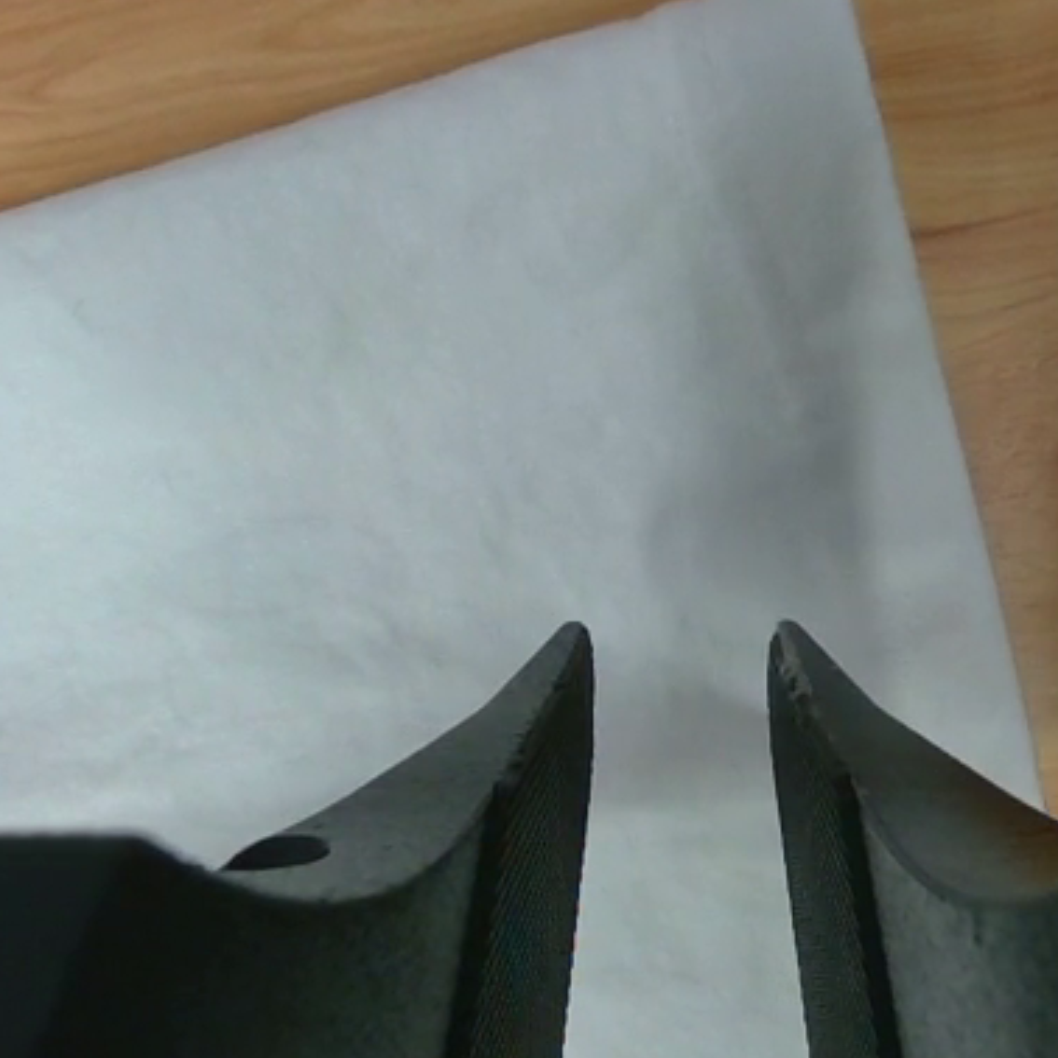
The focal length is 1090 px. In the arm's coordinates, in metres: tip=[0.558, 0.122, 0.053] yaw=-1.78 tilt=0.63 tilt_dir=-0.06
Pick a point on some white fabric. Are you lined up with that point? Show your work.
White fabric: pixel (219, 457)
Where the gripper would land if lowered straight down: (701, 588)
Gap right in the picture: about -0.080 m
Gap up in the picture: about 0.020 m
Picture right, in the arm's axes = (cos(yaw), sin(yaw)) = (cos(-1.78), sin(-1.78)) = (-0.208, -0.978)
Picture up, in the arm's axes = (-sin(yaw), cos(yaw)) = (0.978, -0.208)
Move = gap right * picture right + gap up * picture up = -0.080 * (-0.208, -0.978) + 0.020 * (0.978, -0.208) = (0.036, 0.074) m
Target = tip + move = (0.558, 0.122) + (0.036, 0.074) = (0.594, 0.196) m
Distance to move = sqrt(0.036^2 + 0.074^2) = 0.082 m
Lined up (within 0.02 m)? 0.082 >= 0.02, so no
